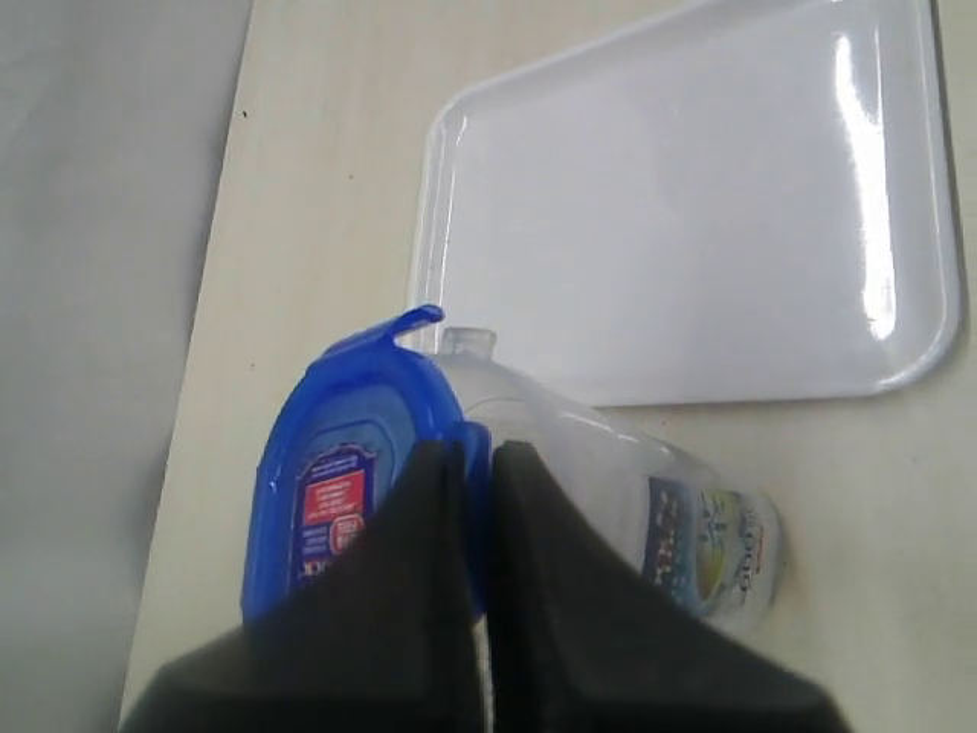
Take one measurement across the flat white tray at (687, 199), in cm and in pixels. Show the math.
Actual size ≈ 26.5 cm
Edge pixels: (420, 212), (952, 193)
Apparent size = √((952 - 420)² + (212 - 193)²) = 532 px
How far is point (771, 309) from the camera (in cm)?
30.2
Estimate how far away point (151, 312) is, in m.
0.565
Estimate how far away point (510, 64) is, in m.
0.436
